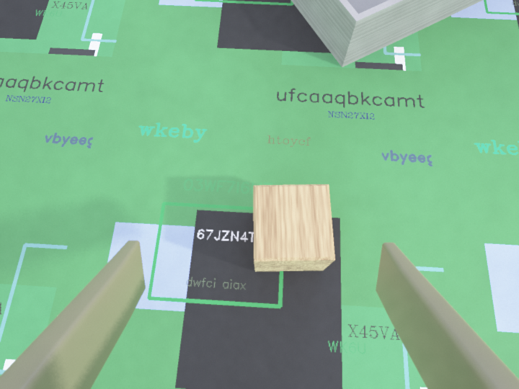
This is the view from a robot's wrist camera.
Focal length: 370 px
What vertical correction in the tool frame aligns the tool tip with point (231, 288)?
0.06 m down
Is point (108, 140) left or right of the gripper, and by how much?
0.11 m to the left
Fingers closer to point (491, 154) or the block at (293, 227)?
the block at (293, 227)
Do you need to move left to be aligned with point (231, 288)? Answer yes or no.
yes
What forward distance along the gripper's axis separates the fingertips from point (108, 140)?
0.14 m
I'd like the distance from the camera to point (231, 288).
0.23 m
